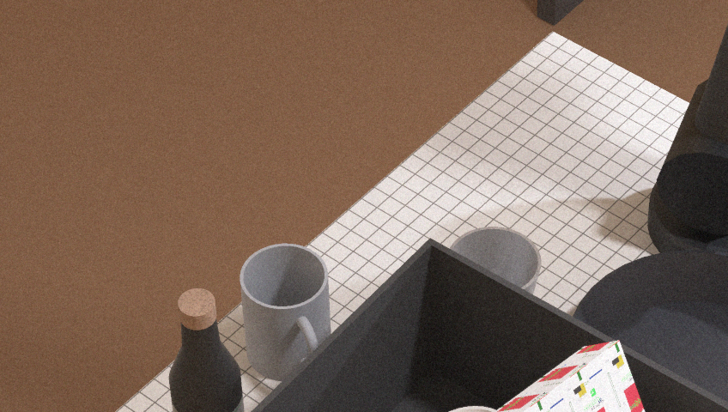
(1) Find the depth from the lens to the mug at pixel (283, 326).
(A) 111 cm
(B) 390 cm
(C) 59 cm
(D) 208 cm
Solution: D
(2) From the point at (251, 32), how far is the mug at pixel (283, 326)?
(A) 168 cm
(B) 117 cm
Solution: A
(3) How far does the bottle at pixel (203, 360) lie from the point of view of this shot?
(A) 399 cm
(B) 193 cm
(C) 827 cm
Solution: B
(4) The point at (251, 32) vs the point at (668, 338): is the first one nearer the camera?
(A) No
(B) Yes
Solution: A
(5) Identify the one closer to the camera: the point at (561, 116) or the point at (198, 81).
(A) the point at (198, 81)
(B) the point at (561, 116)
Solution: B
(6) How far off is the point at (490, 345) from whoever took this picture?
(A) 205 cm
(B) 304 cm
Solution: A
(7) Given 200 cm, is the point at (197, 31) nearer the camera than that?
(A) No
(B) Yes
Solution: A
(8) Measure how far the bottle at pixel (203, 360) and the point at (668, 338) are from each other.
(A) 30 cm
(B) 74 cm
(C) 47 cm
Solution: C
